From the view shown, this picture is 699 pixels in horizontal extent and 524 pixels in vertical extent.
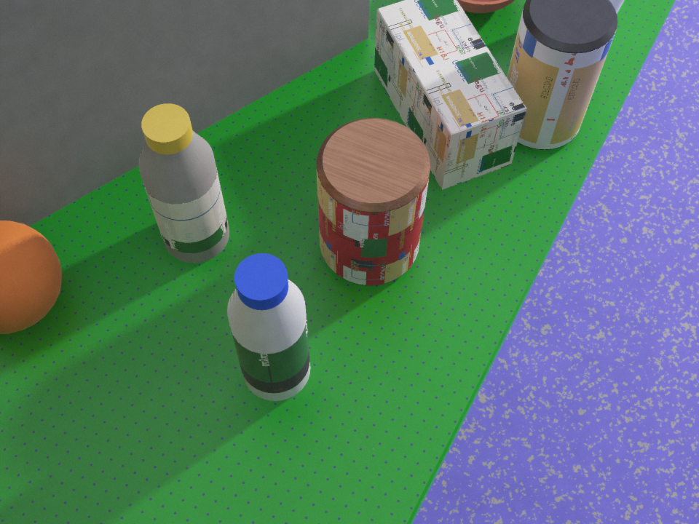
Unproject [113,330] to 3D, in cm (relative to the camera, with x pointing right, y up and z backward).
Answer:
(-16.8, -4.8, -66.2)

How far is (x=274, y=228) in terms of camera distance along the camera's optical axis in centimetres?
70.3

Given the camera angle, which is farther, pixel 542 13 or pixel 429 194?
pixel 429 194

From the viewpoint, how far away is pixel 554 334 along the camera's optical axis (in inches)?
60.96

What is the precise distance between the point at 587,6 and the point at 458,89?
105 mm

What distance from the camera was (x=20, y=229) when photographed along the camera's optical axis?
629 millimetres

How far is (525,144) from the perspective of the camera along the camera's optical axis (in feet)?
2.407

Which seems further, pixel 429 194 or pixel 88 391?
pixel 429 194

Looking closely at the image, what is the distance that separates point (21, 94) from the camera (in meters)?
0.600

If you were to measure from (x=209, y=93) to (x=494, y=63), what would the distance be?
0.218 m

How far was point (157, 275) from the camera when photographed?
2.242ft

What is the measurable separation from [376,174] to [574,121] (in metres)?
0.201

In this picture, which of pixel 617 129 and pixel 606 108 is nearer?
pixel 606 108

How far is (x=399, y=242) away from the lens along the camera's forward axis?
631 millimetres

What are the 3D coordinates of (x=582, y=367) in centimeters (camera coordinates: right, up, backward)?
(38.0, -17.3, -152.0)

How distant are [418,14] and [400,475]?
34.5 centimetres

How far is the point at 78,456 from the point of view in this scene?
61.8 centimetres
